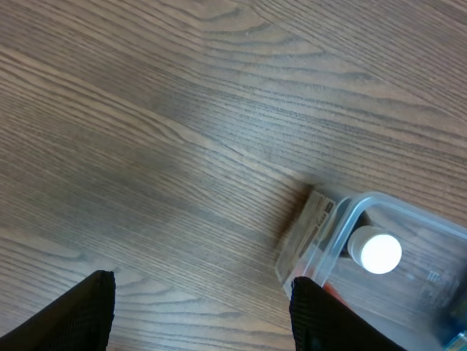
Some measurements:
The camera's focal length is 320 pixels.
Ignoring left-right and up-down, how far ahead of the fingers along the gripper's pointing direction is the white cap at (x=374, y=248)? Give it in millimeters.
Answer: Approximately 104 millimeters.
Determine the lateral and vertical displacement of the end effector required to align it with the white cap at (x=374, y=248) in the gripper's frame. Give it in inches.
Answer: The gripper should go 4.7 inches to the right and 2.7 inches down.
